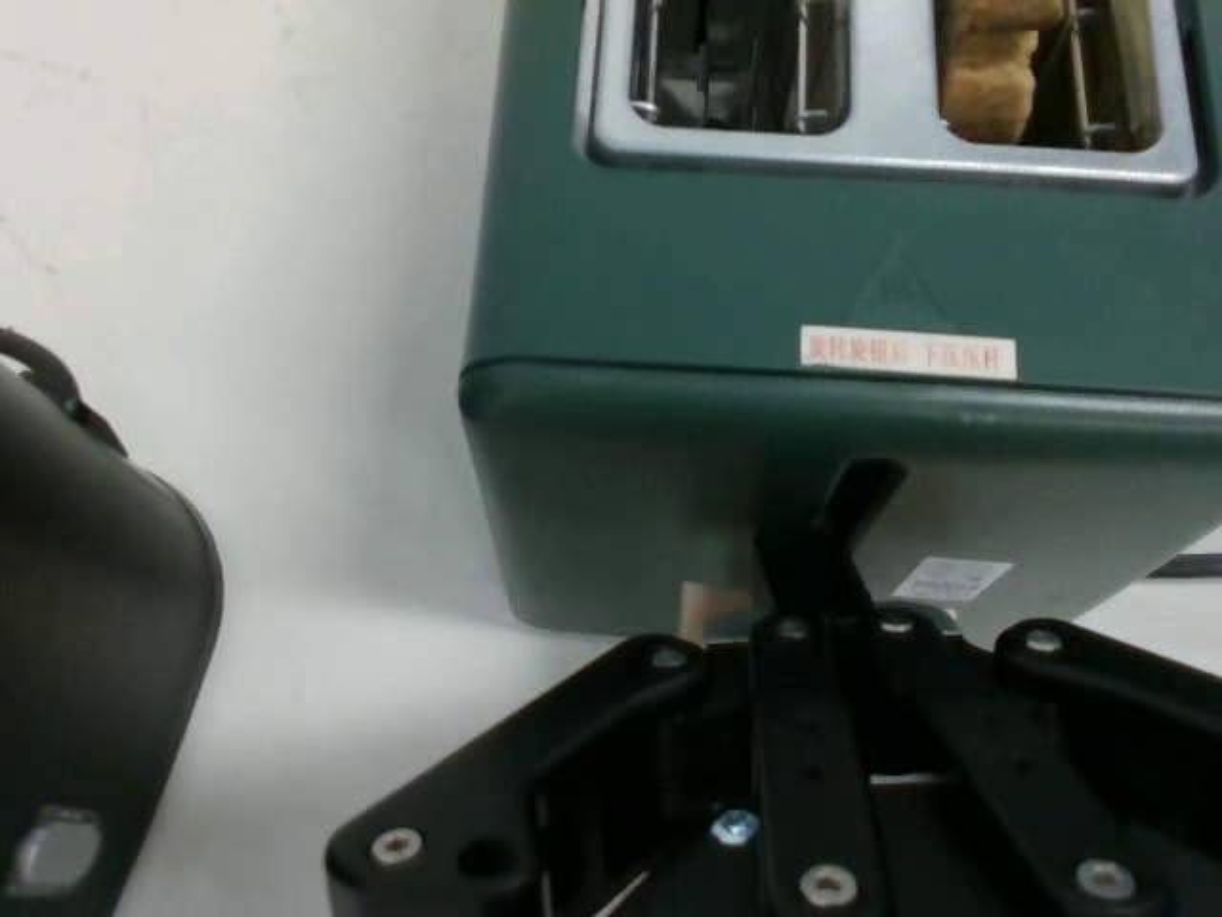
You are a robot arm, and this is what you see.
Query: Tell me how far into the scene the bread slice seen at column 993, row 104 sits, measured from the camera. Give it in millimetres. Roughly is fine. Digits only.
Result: 191
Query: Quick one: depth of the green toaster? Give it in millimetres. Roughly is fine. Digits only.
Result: 170
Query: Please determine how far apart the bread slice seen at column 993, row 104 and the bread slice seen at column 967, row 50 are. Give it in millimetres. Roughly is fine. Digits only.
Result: 11
